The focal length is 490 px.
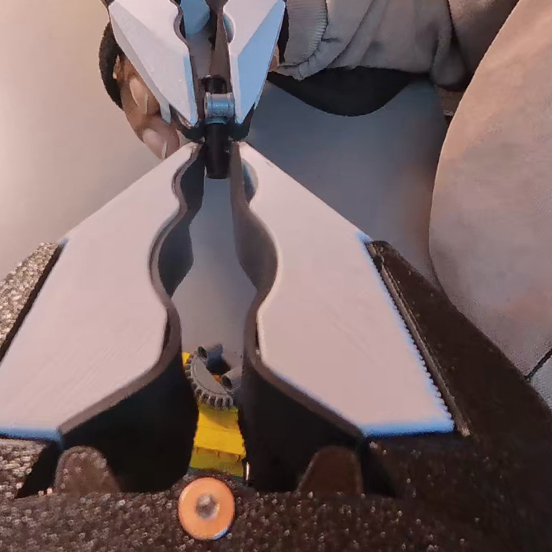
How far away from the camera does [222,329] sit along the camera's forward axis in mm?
239

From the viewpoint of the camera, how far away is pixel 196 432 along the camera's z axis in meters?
0.193

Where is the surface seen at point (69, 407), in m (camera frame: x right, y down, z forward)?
(-0.029, 0.017, 0.067)

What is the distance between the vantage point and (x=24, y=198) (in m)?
0.242

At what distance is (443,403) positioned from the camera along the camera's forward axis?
0.074 metres

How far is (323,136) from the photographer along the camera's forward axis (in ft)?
1.138

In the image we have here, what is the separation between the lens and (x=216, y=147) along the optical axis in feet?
0.470

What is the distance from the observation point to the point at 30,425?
65 millimetres

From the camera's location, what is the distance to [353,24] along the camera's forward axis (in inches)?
13.41

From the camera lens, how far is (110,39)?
18.8 cm
